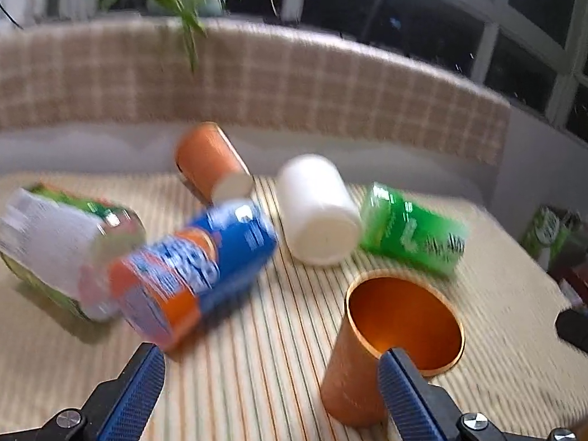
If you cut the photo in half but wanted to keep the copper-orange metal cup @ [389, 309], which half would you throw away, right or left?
left

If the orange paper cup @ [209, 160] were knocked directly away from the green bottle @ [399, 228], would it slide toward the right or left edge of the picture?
left

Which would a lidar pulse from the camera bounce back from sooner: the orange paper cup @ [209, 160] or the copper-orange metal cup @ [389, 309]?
the copper-orange metal cup

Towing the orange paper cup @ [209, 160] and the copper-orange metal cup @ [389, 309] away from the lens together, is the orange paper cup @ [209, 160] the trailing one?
no

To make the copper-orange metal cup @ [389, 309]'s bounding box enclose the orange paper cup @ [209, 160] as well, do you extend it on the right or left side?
left

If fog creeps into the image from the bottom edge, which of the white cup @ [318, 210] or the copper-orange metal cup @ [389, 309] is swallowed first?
the copper-orange metal cup

